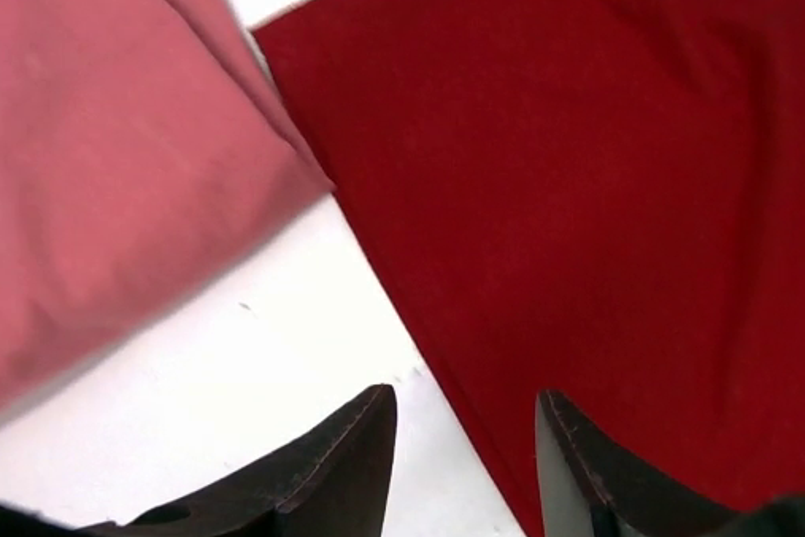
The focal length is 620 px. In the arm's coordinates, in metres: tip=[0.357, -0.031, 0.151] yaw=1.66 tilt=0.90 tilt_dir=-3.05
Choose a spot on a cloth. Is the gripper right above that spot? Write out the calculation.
Cloth: pixel (675, 183)
Spot straight below the gripper: (475, 372)
Offset right in the image ≈ 0.089 m
Offset up in the image ≈ 0.085 m
Image right, in the arm's axes = (cos(yaw), sin(yaw)) = (cos(1.66), sin(1.66)) = (-0.089, 0.996)
Image up, in the arm's axes = (-sin(yaw), cos(yaw)) = (-0.996, -0.089)
Move = offset right × image right + offset up × image up = 0.089 × (-0.089, 0.996) + 0.085 × (-0.996, -0.089) = (-0.093, 0.081) m
Target = tip + move = (0.357, -0.031) + (-0.093, 0.081) = (0.264, 0.050) m
Distance to move = √((-0.093)² + 0.081²) = 0.123 m
Lined up (within 0.02 m)? 0.123 ≥ 0.02, so no
